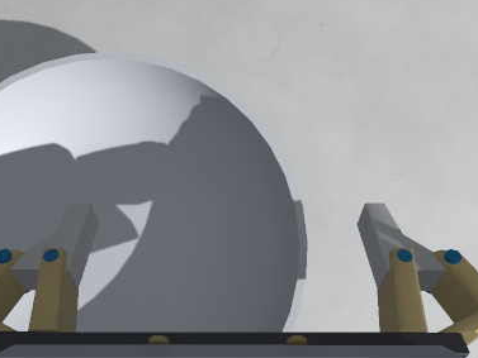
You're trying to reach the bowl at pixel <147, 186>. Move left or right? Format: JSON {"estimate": "left"}
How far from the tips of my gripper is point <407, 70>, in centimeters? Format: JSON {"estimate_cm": 13.0}
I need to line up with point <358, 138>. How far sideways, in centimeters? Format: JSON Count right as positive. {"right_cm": 6.6}
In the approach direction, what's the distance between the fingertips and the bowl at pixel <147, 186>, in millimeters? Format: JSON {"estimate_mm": 35}
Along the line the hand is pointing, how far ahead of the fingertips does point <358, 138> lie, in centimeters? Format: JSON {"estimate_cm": 5.9}
